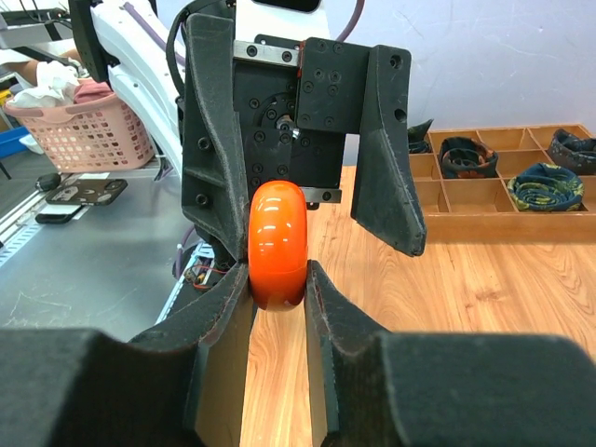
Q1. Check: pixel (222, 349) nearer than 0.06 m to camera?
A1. no

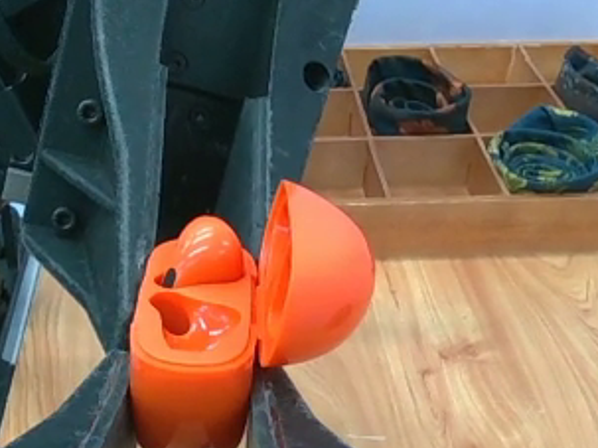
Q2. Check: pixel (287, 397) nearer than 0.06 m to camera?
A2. no

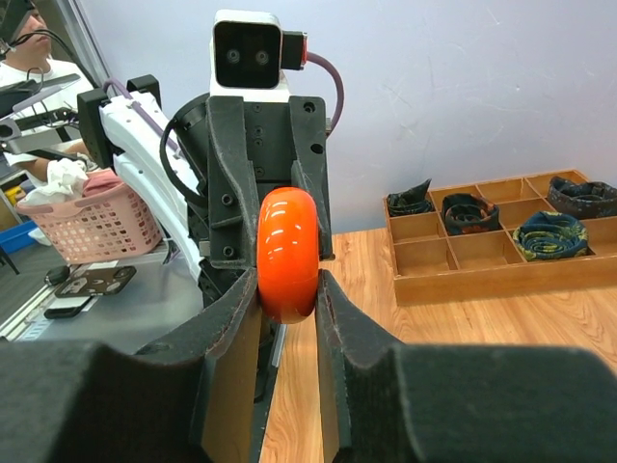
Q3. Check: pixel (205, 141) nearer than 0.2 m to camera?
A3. no

